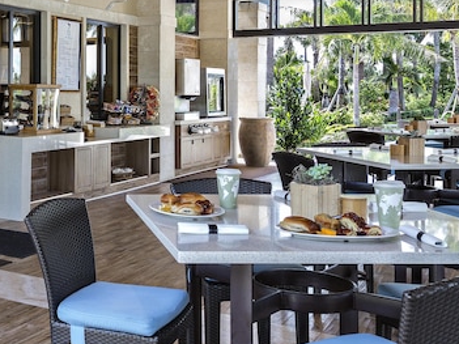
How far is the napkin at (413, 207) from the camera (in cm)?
260.8
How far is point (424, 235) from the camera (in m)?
2.01
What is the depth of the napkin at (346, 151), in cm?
526.6
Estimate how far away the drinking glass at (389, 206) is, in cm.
218.6
